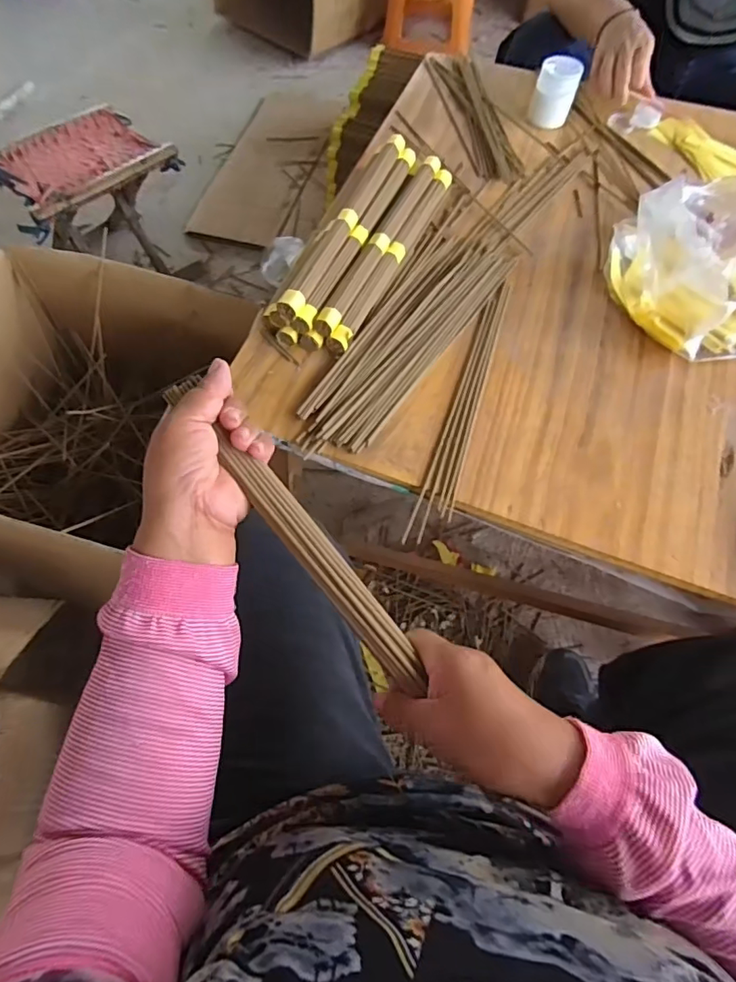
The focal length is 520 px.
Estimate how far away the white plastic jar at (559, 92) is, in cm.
73.5
